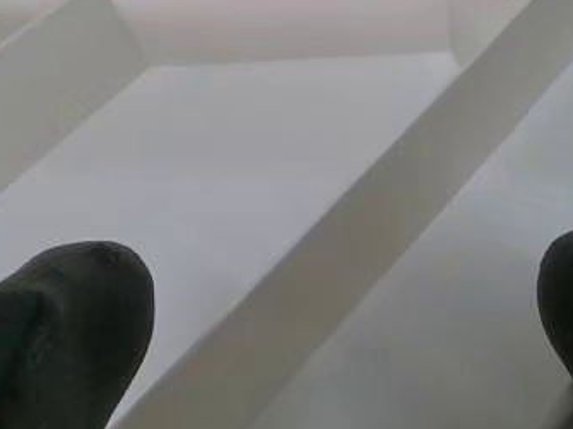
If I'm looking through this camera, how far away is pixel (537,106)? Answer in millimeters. around 172 mm
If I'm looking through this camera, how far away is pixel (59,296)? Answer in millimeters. around 74 mm
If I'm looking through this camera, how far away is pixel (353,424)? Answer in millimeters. around 134 mm
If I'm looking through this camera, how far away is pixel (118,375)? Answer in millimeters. around 91 mm
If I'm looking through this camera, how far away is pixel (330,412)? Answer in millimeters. around 137 mm
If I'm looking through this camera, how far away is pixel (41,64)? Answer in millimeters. around 198 mm
